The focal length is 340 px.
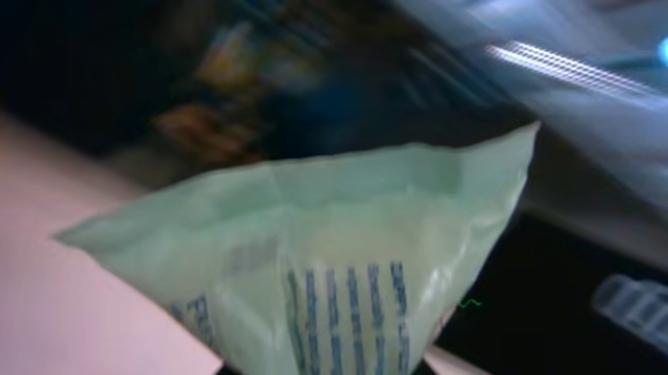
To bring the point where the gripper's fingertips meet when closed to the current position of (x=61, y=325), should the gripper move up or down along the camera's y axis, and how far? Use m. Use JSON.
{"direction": "down", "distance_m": 0.159}

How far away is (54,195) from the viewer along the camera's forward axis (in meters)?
0.434

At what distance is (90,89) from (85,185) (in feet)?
0.426

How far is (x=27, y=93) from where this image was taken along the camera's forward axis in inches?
16.74

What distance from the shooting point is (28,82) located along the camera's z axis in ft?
1.393

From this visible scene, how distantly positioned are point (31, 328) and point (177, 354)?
19.8 centimetres

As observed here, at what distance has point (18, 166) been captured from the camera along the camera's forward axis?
42.1 cm

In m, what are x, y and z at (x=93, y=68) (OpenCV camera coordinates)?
(-0.322, -0.161, 0.448)

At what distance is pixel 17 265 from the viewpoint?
44.4 cm

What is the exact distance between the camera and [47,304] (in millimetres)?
462

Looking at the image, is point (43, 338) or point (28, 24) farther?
point (43, 338)

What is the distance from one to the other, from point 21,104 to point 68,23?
0.394 feet

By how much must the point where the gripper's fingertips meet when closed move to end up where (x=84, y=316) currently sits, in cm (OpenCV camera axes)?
(-35.3, 14.7, 37.8)

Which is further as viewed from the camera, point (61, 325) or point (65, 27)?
point (61, 325)

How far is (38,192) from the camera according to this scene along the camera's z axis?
42.9cm

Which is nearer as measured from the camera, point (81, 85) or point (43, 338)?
point (81, 85)

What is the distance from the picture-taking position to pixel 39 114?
0.431m

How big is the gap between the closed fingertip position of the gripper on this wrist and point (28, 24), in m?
0.550

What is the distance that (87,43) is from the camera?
0.443m

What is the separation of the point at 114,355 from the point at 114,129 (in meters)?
0.330

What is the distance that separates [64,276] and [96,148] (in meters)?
0.181

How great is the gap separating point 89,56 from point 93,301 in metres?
0.335

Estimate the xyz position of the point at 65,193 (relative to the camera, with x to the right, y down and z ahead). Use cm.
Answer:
(-35.0, 0.6, 43.6)

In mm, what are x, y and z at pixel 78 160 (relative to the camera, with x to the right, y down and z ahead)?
(-339, -37, 444)
